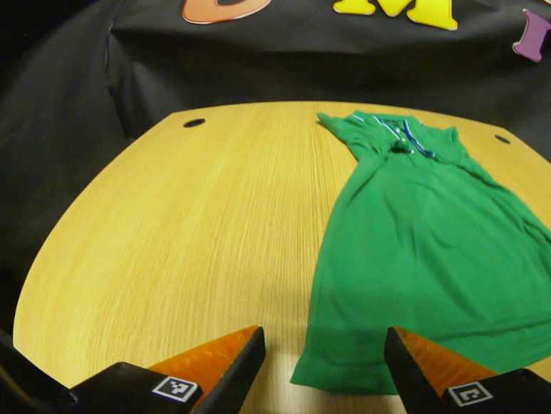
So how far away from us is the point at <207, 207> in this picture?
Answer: 27.2 centimeters
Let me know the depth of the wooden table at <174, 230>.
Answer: 25.1 centimeters
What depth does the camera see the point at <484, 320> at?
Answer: 11.3 centimeters
